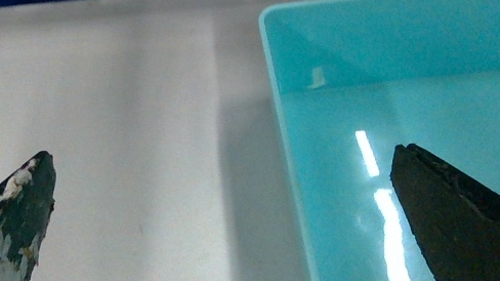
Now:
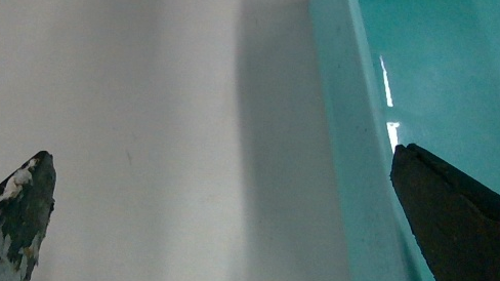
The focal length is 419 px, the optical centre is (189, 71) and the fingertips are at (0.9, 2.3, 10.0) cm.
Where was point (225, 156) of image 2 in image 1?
[214, 222]
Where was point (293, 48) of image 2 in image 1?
[262, 136]
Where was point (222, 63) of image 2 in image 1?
[208, 149]
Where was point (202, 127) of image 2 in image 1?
[194, 201]
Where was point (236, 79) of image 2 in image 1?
[219, 162]
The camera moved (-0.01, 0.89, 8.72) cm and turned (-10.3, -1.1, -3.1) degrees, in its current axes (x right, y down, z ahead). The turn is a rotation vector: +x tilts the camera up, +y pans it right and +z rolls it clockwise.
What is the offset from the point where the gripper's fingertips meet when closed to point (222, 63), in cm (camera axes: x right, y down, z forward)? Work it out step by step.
Match in image 1: (208, 149)
Lens distortion: small, but there's too little parallax to triangulate reliably
Estimated depth ≈ 26.0 cm
Right of the camera = (x - centre x) * depth / focal length = (222 - 189) * 26.0 / 419 = 2.0 cm
Down from the camera = (y - centre y) * depth / focal length = (63 - 71) * 26.0 / 419 = -0.5 cm
From the fingertips = (right, down, depth) - fingertips = (2.0, -0.5, 26.0) - (0.9, 2.3, 10.0) = (1.1, -2.8, 16.0) cm
Would the fingertips close on that exact spot? no
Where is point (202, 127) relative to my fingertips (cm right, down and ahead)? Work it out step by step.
Match in image 1: (194, 201)
Lens distortion: small
Corrected for the turn = (194, 201) rotated by (10.3, 1.1, 3.1) degrees = (197, 122)
Parallax in x = 197 - 202 = -5 px, too small to triangulate
Estimated depth ≈ 24.1 cm
Right of the camera = (x - centre x) * depth / focal length = (202 - 189) * 24.1 / 419 = 0.7 cm
Down from the camera = (y - centre y) * depth / focal length = (127 - 71) * 24.1 / 419 = 3.2 cm
From the fingertips = (right, down, depth) - fingertips = (0.7, 3.2, 24.1) - (0.9, 2.3, 10.0) = (-0.2, 0.9, 14.1) cm
Would the fingertips close on that exact spot? no
